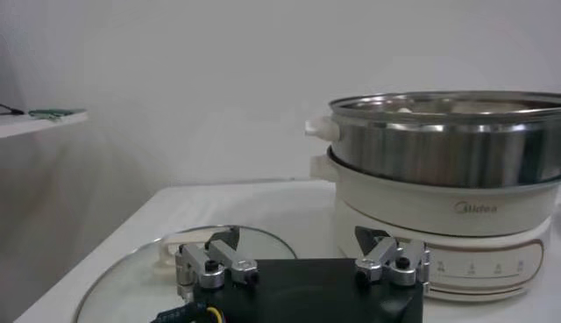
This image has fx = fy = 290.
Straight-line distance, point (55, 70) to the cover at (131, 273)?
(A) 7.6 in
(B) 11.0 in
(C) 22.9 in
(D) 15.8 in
C
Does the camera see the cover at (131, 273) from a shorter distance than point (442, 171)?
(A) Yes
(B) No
B
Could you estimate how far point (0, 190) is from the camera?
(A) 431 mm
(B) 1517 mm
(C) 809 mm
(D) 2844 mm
C
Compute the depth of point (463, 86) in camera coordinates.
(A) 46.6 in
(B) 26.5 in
B
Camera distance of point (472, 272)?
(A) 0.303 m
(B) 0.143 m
A
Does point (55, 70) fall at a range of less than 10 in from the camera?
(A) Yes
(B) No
B
